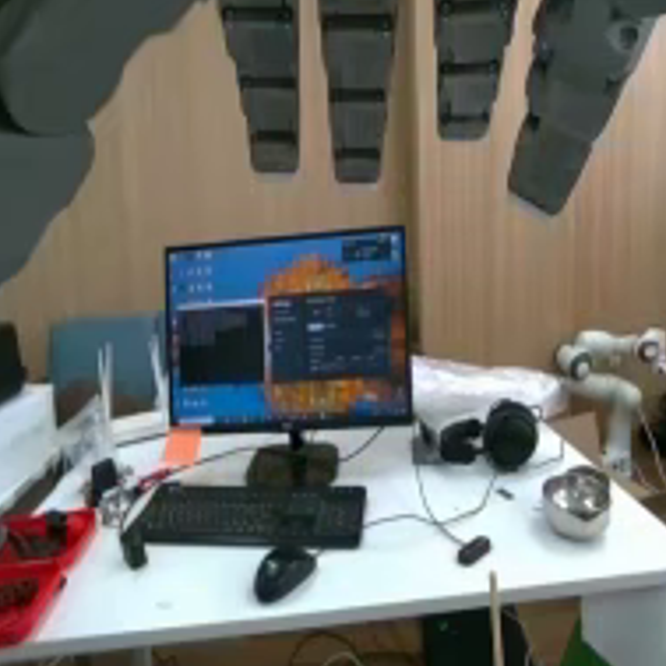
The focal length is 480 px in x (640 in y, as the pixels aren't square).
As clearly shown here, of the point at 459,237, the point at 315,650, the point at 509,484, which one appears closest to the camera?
the point at 509,484

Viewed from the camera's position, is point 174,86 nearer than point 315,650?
No

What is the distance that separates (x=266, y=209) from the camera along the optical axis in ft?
8.815

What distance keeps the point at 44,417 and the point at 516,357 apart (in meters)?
2.207

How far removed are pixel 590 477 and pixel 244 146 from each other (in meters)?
2.229

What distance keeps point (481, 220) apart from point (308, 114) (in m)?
1.029

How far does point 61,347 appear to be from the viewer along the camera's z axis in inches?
97.98

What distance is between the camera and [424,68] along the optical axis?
2397mm

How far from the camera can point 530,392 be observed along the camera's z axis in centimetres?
115.8

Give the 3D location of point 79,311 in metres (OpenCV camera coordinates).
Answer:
(-1.416, -0.089, 2.661)

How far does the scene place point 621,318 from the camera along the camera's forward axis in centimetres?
271.9

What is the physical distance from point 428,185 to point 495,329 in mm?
681

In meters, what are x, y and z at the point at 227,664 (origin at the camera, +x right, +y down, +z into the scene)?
(-0.362, 0.855, 1.673)

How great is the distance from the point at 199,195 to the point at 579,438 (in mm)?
2146

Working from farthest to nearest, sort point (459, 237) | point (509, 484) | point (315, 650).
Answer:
point (459, 237) → point (315, 650) → point (509, 484)

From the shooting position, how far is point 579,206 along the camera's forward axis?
8.567 ft

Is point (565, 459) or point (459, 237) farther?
point (459, 237)

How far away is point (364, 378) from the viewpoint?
3.432 feet

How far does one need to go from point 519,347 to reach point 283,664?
169.9 centimetres

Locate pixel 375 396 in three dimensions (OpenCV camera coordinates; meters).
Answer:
(0.090, 0.102, 1.044)

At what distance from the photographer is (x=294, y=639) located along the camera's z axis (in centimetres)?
174.3

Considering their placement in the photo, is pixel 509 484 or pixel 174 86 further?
pixel 174 86

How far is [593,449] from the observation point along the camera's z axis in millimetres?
2256
